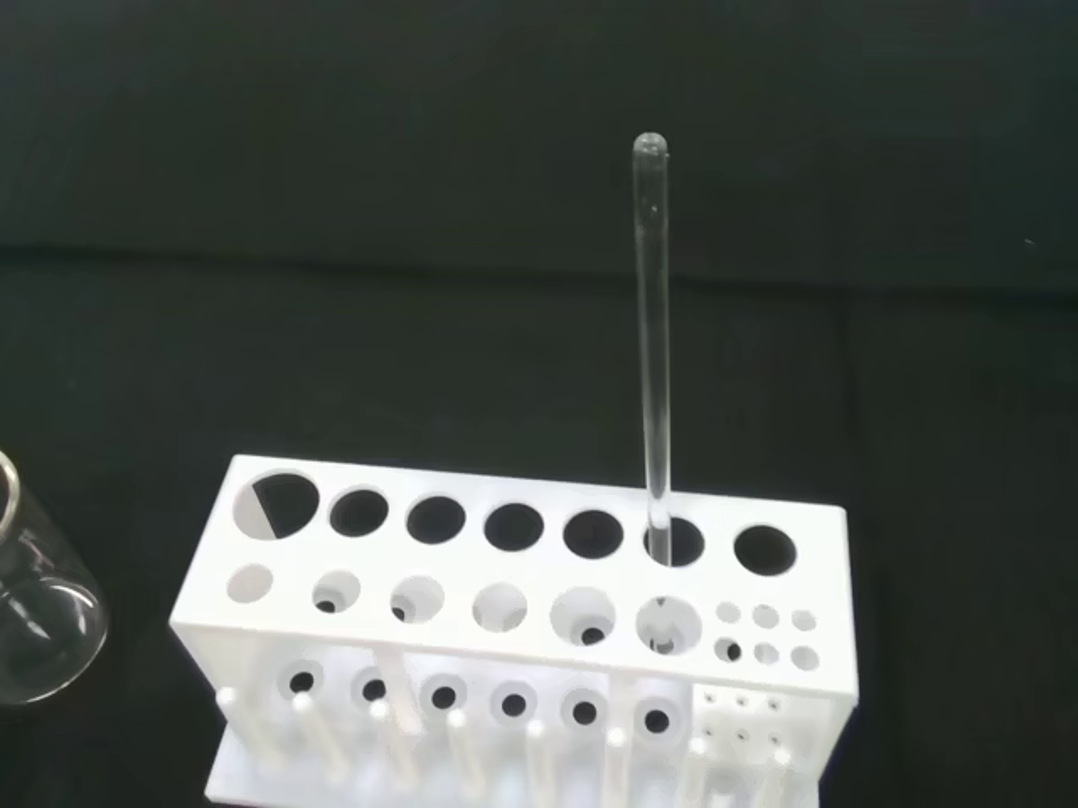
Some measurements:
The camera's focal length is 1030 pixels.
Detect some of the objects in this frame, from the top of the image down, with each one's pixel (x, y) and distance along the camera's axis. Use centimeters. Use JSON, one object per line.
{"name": "glass stirring rod", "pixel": [651, 154], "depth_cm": 24.6}
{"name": "clear glass beaker", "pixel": [53, 611], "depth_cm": 41.2}
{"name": "white test tube rack", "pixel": [362, 635], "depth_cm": 34.1}

